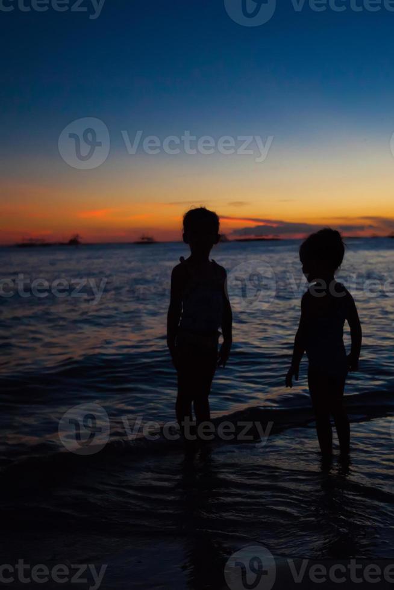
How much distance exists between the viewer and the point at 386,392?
262 inches

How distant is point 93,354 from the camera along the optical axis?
30.8ft

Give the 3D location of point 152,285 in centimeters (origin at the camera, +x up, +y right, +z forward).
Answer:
(42, -201, 2389)

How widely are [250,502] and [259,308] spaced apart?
39.0ft

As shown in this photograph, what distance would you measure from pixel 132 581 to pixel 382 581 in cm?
128

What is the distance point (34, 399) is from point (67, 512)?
3.31 meters

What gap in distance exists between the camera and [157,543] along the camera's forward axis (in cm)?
322

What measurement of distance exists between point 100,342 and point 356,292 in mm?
11127

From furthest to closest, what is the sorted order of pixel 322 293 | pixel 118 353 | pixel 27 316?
pixel 27 316
pixel 118 353
pixel 322 293

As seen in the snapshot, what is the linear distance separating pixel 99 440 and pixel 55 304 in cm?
1243

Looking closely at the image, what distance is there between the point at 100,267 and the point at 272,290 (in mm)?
22067

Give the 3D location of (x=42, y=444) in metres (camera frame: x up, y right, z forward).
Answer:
(-1.44, -1.49, 5.08)

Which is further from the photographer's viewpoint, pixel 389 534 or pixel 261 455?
pixel 261 455

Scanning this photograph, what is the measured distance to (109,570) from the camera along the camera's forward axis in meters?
2.93

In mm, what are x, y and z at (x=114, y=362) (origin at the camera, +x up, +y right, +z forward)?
(-1135, -1387, 8812)

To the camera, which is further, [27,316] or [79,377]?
[27,316]

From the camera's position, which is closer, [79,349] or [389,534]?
[389,534]

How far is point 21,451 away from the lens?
4.92 m

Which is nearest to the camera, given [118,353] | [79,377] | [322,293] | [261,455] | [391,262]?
[322,293]

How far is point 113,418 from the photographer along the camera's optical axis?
5934 millimetres

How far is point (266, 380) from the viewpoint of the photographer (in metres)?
7.54

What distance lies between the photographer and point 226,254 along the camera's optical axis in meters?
73.2

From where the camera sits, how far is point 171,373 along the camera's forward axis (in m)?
8.08
